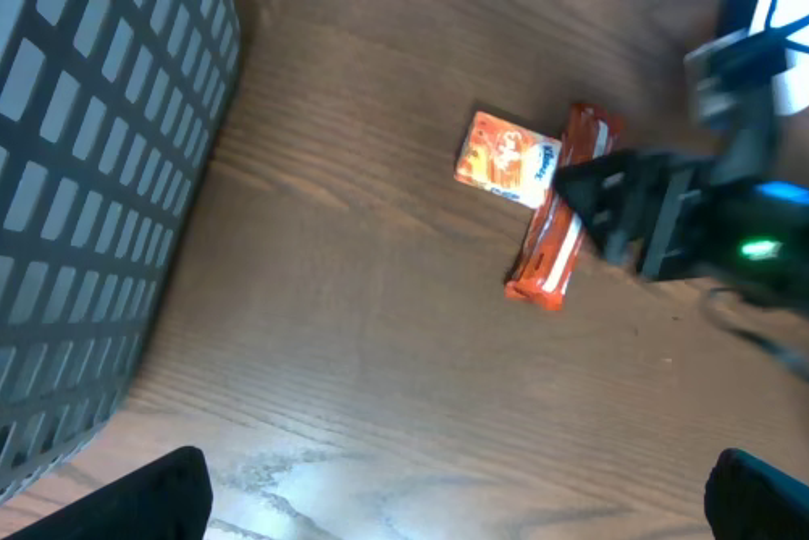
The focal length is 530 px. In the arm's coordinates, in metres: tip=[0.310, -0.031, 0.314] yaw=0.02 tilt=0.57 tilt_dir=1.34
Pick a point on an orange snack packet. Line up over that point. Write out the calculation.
Orange snack packet: at (507, 156)
Going straight down, the gripper lands at: (388, 373)
Offset right in the picture ≈ 0.090 m
Offset up in the picture ≈ 0.172 m
Picture right, in the arm's axes = (cos(yaw), sin(yaw)) = (cos(0.02), sin(0.02)) = (1.000, 0.020)
Picture up, in the arm's axes = (-sin(yaw), cos(yaw)) = (-0.020, 1.000)
Move = offset right × picture right + offset up × picture up = 0.090 × (1.000, 0.020) + 0.172 × (-0.020, 1.000) = (0.087, 0.174) m
Target = tip + move = (0.310, -0.031) + (0.087, 0.174) = (0.397, 0.143) m
Distance to move = √(0.087² + 0.174²) = 0.195 m
Already lined up (within 0.02 m)? 0.195 ≥ 0.02, so no
